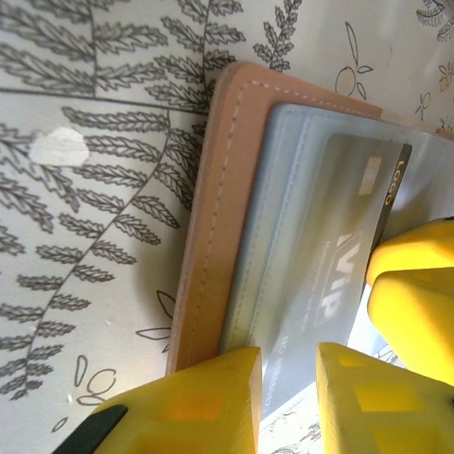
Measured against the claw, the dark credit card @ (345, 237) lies right.
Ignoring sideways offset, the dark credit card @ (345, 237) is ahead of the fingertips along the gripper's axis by 1.2 inches.
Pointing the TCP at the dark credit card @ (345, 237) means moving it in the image up.
